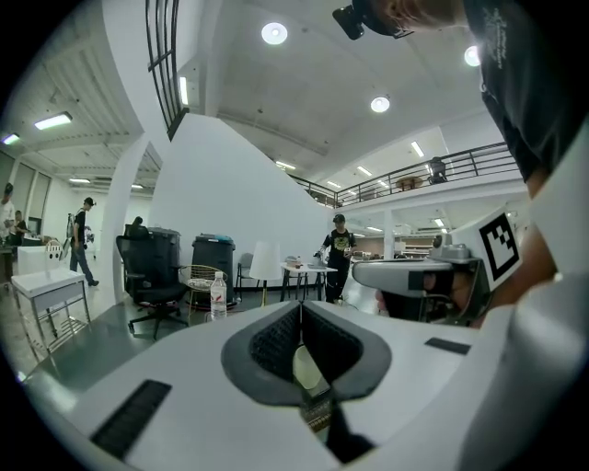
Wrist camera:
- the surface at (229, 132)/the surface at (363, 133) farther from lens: The surface at (363, 133)
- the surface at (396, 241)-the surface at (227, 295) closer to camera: The surface at (227, 295)
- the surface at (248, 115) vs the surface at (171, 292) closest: The surface at (171, 292)
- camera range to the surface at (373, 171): 6.7 m
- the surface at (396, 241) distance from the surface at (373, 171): 4.8 m
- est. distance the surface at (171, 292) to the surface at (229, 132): 3.2 m
